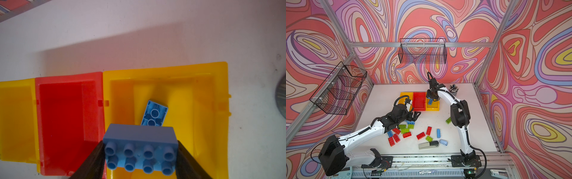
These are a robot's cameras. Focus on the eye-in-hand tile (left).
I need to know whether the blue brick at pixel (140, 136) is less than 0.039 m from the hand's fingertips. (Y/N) Y.
